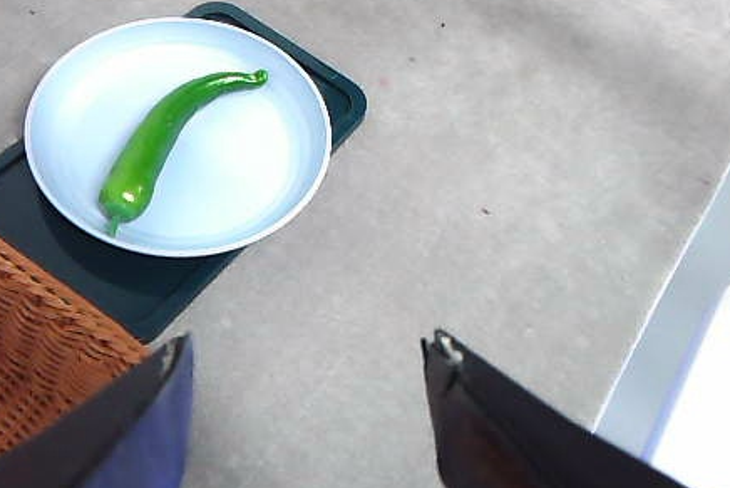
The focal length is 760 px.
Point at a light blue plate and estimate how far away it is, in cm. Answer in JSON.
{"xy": [250, 160], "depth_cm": 53.3}
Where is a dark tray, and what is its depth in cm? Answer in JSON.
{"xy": [141, 290], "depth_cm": 46.8}
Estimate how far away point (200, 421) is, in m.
0.43
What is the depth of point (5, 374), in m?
0.42
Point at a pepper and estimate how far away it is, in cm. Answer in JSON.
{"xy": [126, 193], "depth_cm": 47.9}
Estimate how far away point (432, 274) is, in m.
0.51
